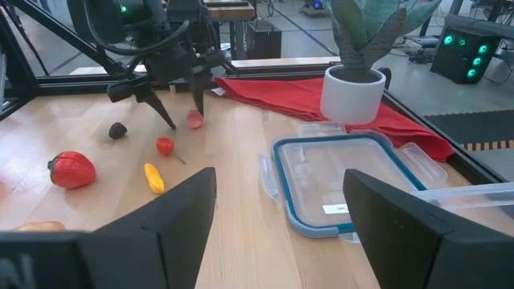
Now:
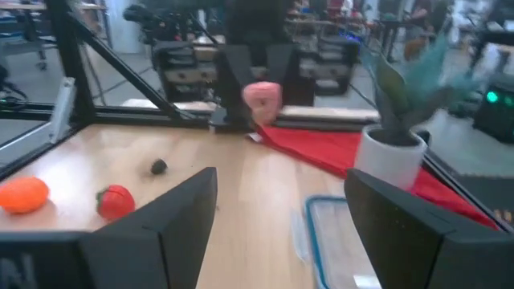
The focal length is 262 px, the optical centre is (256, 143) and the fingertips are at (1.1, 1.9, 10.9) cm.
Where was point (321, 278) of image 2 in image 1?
[292, 212]
